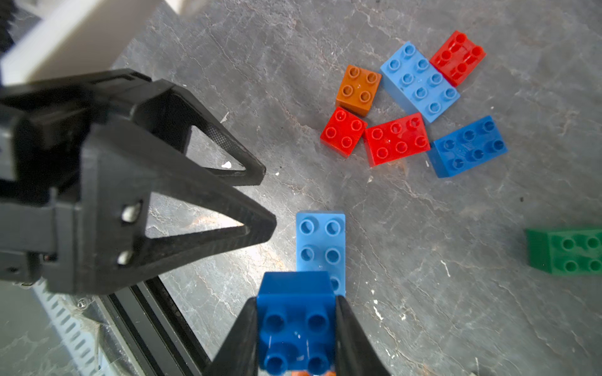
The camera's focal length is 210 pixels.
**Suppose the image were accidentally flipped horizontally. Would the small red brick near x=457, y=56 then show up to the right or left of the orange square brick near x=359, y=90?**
Left.

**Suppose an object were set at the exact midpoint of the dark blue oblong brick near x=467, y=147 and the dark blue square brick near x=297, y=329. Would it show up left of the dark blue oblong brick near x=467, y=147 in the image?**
Yes.

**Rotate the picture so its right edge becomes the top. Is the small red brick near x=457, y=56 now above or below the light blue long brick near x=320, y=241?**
Above.

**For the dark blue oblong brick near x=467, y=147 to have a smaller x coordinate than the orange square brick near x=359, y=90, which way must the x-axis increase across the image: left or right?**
Left.

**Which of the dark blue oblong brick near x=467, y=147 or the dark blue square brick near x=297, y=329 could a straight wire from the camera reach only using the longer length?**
The dark blue oblong brick.

